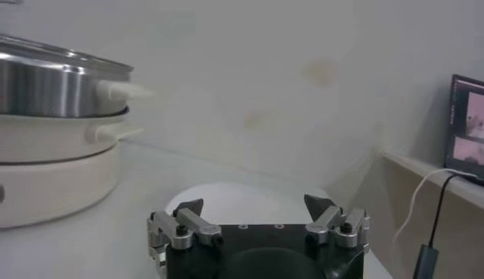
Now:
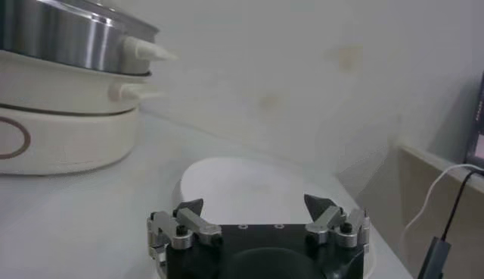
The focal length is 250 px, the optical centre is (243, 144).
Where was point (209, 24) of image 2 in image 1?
[186, 53]
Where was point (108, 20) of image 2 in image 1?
[80, 68]
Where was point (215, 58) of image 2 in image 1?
[195, 85]
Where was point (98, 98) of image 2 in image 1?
[75, 144]
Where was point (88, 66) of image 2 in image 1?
[62, 115]
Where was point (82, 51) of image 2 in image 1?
[55, 101]
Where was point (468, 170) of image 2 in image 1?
[448, 174]
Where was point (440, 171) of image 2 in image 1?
[421, 177]
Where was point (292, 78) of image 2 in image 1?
[271, 98]
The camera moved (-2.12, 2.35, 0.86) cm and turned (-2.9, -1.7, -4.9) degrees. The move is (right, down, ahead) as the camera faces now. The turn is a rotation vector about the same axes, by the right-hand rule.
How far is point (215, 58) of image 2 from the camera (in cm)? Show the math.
In image 1: (195, 85)
Lens distortion: small
Without the rotation = (195, 85) rotated by (2.9, 1.7, 4.9) degrees = (208, 68)
Parallax in y = 68 - 58 = 10 px
Pixels from centre = 68 - 144 = -76 px
Depth = (focal length * move down - pixels from centre * move ahead) / parallax = (250 * 2.35 - (-76) * 0.86) / 10 = (587.5 - (-65.36)) / 10 = 652.86 / 10 = 65.3 cm
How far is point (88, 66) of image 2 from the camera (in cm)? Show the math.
In image 1: (62, 115)
Lens distortion: small
Without the rotation = (62, 115) rotated by (2.9, 1.7, 4.9) degrees = (75, 88)
Parallax in y = 88 - 66 = 22 px
Pixels from centre = 88 - 144 = -56 px
Depth = (focal length * move down - pixels from centre * move ahead) / parallax = (250 * 2.35 - (-56) * 0.86) / 22 = (587.5 - (-48.16)) / 22 = 635.66 / 22 = 28.9 cm
